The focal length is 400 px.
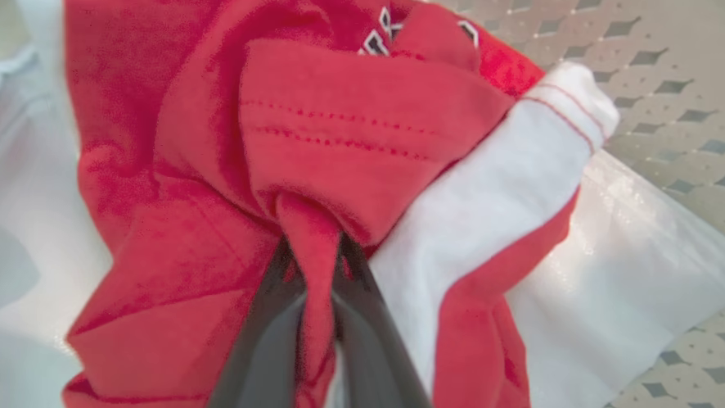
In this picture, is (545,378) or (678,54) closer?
(678,54)

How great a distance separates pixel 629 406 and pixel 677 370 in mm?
19

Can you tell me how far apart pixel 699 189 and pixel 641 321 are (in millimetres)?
49

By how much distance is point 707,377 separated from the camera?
127 millimetres

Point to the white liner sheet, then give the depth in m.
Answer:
(627, 280), 0.157 m

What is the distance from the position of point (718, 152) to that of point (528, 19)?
74 millimetres

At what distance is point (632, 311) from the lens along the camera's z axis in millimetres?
153

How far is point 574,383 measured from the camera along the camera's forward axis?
0.15 meters

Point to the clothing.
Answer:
[308, 133]

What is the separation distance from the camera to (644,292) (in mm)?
153

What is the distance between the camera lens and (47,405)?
0.12 metres

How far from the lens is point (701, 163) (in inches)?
5.56

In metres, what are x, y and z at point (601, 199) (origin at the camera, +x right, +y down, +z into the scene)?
(0.091, -0.001, 0.164)

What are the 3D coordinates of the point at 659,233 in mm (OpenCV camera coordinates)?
(108, 11, 154)

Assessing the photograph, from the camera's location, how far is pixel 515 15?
14.6cm

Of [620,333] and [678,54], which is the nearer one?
[678,54]

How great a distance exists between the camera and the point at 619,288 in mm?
157

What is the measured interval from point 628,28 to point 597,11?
0.01 meters
